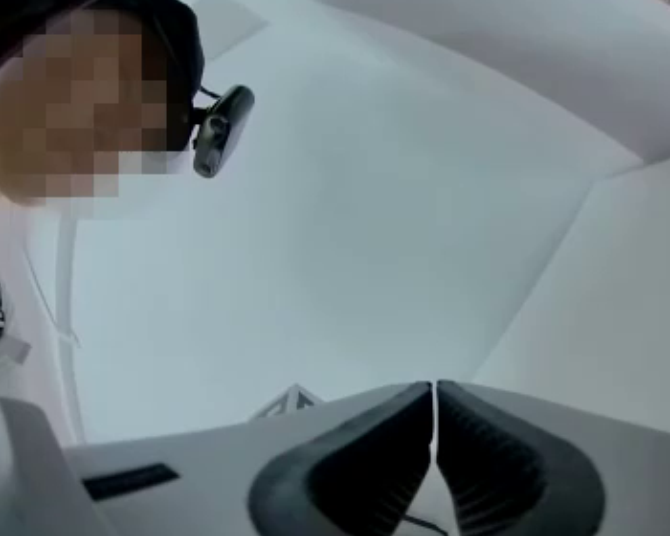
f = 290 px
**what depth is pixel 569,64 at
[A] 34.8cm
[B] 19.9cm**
B

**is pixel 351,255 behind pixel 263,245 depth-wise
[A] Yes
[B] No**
B

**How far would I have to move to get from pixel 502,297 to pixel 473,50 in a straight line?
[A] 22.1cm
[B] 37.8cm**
B

